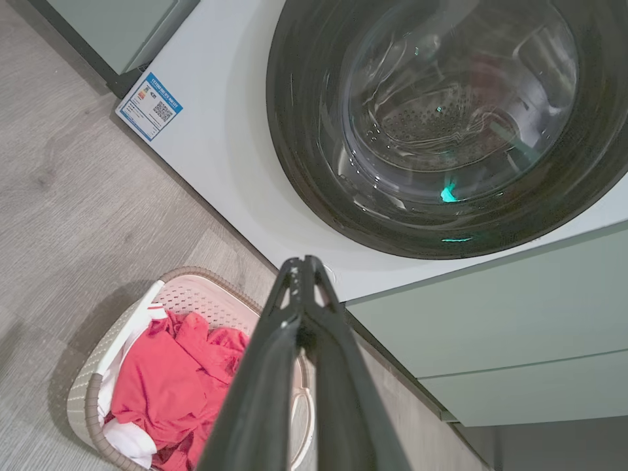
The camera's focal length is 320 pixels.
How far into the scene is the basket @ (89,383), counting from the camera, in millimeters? The camera sees the basket @ (89,383) at a depth of 294 mm.
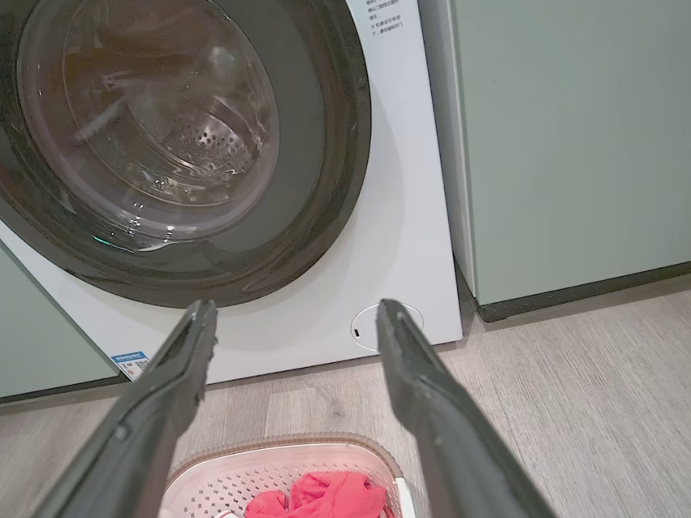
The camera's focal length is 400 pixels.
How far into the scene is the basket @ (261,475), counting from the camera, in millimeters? The camera sees the basket @ (261,475) at a depth of 490 mm.
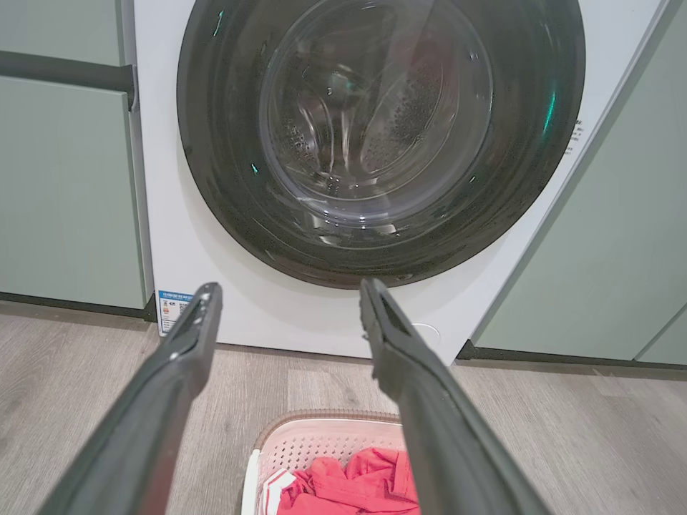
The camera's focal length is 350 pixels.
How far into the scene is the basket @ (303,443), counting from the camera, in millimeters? The camera sees the basket @ (303,443) at a depth of 485 mm.
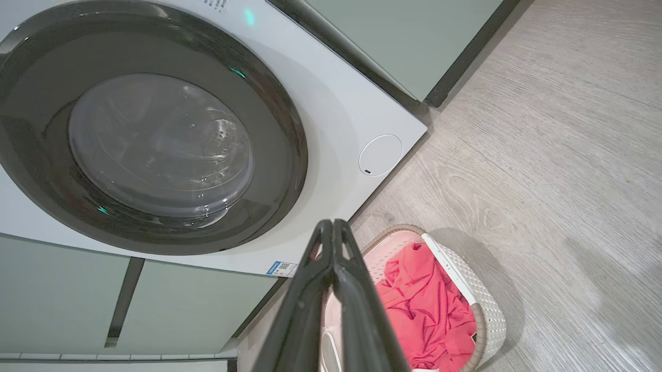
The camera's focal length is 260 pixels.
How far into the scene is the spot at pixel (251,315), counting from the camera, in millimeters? The camera sees the spot at pixel (251,315) at a depth of 942 mm.
